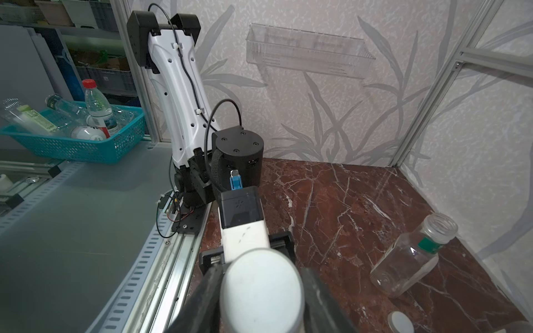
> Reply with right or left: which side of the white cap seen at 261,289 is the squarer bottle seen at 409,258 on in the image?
right
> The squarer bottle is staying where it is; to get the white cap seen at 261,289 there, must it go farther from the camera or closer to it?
farther
